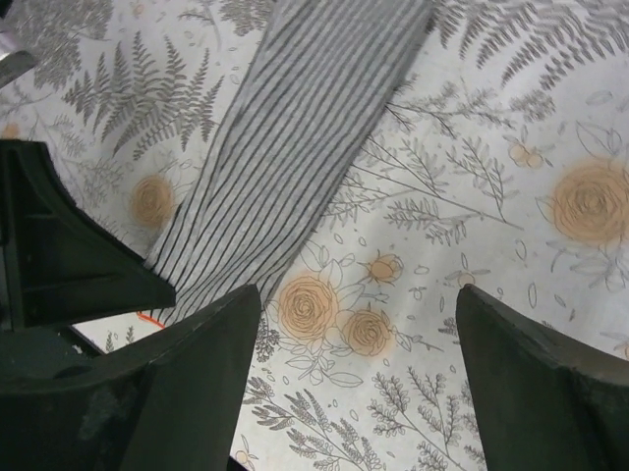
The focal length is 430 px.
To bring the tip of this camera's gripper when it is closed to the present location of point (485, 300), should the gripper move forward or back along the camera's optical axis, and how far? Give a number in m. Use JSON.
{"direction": "back", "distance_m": 0.030}

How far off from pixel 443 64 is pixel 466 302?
17.3 centimetres

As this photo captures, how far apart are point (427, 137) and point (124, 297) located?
0.671 feet

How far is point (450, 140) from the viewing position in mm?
240

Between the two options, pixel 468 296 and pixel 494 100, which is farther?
pixel 494 100

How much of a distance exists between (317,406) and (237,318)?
15.0 cm

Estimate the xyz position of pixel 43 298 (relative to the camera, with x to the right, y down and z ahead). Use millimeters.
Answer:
(-145, 34, 244)

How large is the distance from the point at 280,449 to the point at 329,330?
0.080m

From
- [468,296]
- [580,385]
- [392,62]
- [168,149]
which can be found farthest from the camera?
[168,149]

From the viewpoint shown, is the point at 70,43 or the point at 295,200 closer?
the point at 295,200

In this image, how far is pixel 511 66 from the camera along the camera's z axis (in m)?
0.231

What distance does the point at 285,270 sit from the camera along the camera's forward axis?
27.3cm

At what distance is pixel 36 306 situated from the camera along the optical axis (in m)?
0.242

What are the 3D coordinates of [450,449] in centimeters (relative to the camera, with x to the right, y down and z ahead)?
(7.4, 11.6, 22.0)

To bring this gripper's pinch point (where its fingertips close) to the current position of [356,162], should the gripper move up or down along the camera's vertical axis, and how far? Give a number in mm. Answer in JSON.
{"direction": "up", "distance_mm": 65}

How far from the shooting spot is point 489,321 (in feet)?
0.348

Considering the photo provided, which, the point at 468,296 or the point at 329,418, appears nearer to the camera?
the point at 468,296

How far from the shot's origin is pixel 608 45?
0.695ft

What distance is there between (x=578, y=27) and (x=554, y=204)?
0.327 ft

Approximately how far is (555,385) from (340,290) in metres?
0.189

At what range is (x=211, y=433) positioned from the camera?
0.107m

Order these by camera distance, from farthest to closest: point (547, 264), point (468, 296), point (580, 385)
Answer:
point (547, 264), point (468, 296), point (580, 385)

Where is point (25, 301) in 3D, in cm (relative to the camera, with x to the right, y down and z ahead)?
(-14.9, 3.5, 23.4)

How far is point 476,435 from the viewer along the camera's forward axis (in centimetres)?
21.6

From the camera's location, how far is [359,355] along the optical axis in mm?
247

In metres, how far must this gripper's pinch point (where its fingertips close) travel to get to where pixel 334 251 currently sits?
0.114

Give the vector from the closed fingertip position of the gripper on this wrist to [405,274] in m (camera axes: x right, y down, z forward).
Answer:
(0.038, 0.002, 0.094)
